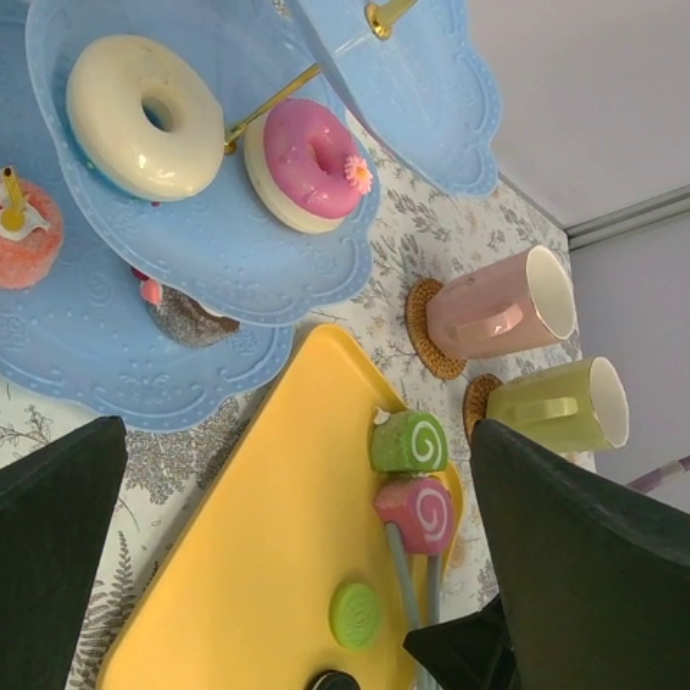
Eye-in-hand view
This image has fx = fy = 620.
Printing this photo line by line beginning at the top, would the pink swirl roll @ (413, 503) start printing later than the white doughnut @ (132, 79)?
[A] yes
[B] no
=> A
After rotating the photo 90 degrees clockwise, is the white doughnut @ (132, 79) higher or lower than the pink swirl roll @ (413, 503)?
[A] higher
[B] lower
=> A
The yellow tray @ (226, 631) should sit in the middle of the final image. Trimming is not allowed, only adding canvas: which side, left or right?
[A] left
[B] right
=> A
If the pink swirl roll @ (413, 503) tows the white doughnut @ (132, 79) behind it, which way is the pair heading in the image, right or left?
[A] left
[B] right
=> B
